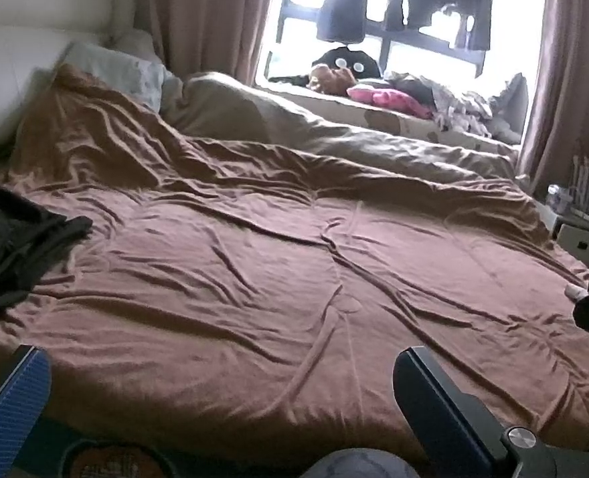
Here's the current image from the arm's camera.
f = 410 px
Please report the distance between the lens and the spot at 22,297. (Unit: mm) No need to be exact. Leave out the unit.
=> 411
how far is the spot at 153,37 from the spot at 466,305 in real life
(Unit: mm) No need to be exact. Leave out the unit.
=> 1645
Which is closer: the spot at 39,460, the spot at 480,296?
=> spot at 39,460
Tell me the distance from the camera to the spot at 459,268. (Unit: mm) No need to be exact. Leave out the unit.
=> 824
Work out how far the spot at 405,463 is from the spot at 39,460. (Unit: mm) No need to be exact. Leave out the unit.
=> 425
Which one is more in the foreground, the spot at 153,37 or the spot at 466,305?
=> spot at 466,305
